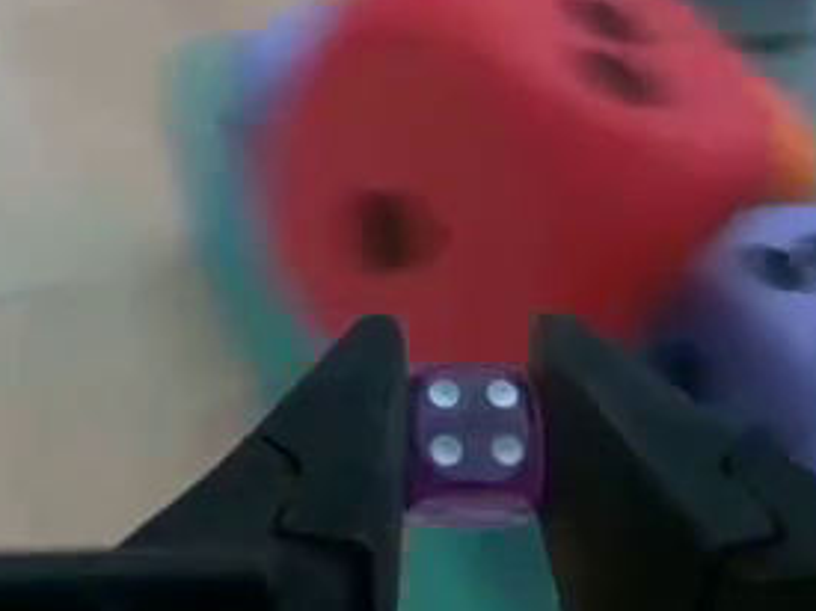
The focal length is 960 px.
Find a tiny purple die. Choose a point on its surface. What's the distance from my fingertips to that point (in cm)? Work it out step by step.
Where the fingertips would meet: pixel (462, 358), depth ~ 10.9 cm
Tiny purple die: pixel (470, 437), depth ~ 9.6 cm
Ahead = object depth - fingertip depth = 9.6 - 10.9 = -1.3 cm
Right of the fingertips ~ 0.0 cm
Down from the fingertips ~ 0.6 cm
Distance = sqrt(ahead**2 + right**2 + down**2) = sqrt((-1.3)**2 + 0.0**2 + 0.6**2) = 1.4 cm
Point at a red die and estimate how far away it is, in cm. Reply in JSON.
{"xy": [517, 137], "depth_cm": 16.2}
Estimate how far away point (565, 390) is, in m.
0.086
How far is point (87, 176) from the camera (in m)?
0.370
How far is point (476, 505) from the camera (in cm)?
9.6
